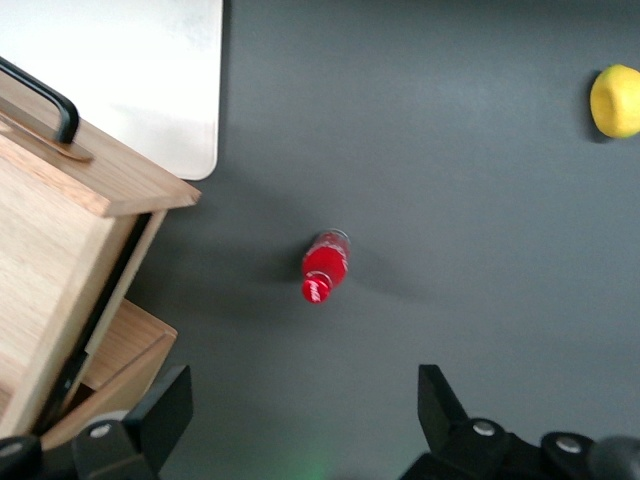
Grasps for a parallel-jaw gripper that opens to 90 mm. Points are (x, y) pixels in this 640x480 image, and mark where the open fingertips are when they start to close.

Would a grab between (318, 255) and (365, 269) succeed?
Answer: No

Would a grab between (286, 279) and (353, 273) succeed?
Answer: Yes

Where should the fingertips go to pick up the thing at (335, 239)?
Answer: [[298, 268], [344, 283]]

